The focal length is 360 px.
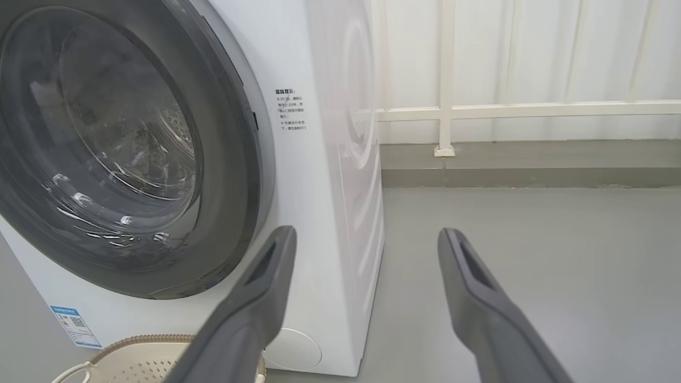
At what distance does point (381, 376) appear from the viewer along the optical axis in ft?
2.00

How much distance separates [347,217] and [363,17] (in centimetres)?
30.7

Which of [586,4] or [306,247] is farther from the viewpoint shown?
[586,4]

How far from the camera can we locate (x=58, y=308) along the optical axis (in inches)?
26.36

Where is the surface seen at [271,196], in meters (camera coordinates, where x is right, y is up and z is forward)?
(-0.080, -0.006, 0.425)

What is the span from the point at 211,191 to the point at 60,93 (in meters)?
0.27

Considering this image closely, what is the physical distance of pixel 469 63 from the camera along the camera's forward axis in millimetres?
1072

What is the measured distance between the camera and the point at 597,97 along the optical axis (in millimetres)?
1013

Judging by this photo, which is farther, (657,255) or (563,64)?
(563,64)

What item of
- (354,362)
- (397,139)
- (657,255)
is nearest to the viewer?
(354,362)

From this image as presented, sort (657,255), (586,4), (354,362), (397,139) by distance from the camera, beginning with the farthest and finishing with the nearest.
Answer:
1. (397,139)
2. (586,4)
3. (657,255)
4. (354,362)

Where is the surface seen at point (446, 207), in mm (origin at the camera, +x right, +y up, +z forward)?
(313, -48, 1065)

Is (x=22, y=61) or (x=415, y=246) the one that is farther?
(x=415, y=246)

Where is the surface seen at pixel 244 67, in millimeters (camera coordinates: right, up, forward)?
(-96, 124, 364)

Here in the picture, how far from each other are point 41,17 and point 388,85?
89.5 centimetres

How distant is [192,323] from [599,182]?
111.7 centimetres

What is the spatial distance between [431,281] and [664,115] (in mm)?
928

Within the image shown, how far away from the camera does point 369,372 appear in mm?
619

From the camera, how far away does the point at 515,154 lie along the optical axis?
3.756 feet

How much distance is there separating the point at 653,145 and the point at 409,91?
78.4cm

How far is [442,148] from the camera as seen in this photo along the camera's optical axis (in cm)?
118.5

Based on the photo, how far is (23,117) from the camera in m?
0.48

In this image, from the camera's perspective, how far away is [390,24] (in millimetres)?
1067
